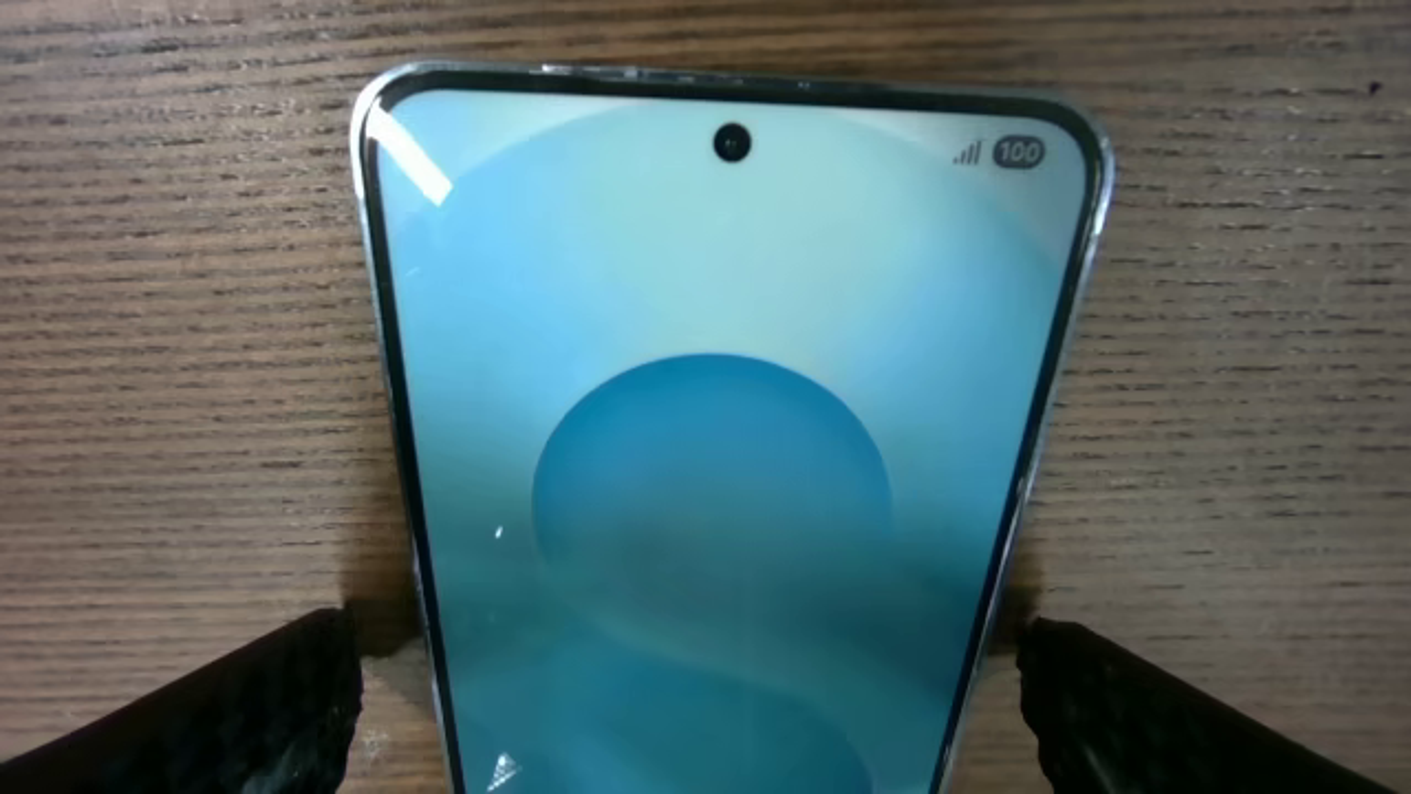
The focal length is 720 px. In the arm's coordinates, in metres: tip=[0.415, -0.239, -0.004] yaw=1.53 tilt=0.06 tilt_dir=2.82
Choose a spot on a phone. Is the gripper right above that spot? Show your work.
Phone: at (728, 276)
Going straight down, the gripper lands at: (699, 652)
Gap right in the picture ≈ 0.003 m
Gap up in the picture ≈ 0.051 m
Picture right, in the arm's axes = (cos(yaw), sin(yaw)) = (cos(1.53), sin(1.53)) = (0.041, 0.999)
Picture up, in the arm's axes = (-sin(yaw), cos(yaw)) = (-0.999, 0.041)
Move = gap right * picture right + gap up * picture up = 0.003 * (0.041, 0.999) + 0.051 * (-0.999, 0.041) = (-0.051, 0.005) m
Goal = tip + move = (0.415, -0.239) + (-0.051, 0.005) = (0.364, -0.234) m
Distance to move = sqrt((-0.051)^2 + 0.005^2) = 0.051 m
Lined up (within 0.02 m)? 0.051 >= 0.02, so no
